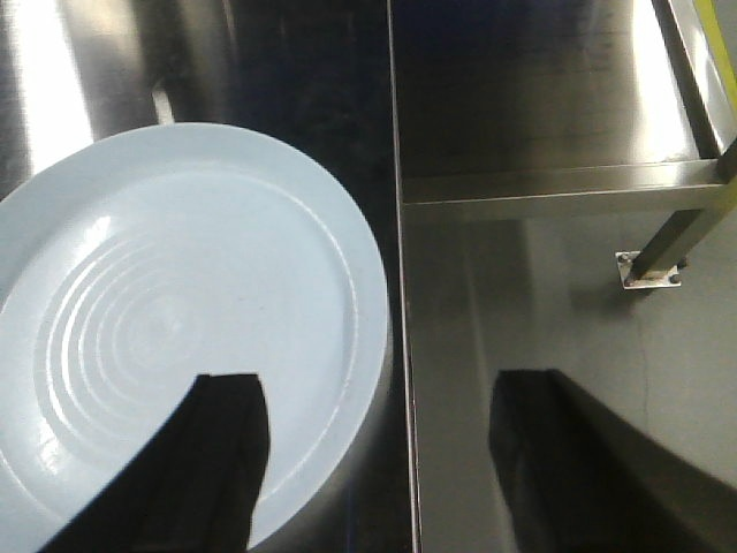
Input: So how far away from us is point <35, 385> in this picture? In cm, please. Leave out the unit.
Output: 23.2
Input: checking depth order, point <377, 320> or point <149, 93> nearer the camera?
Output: point <377, 320>
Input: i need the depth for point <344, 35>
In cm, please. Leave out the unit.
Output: 31.1
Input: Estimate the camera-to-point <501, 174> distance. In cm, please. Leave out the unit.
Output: 72.7
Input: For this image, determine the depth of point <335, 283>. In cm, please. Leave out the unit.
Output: 23.9
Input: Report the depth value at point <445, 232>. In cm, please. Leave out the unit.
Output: 113.5
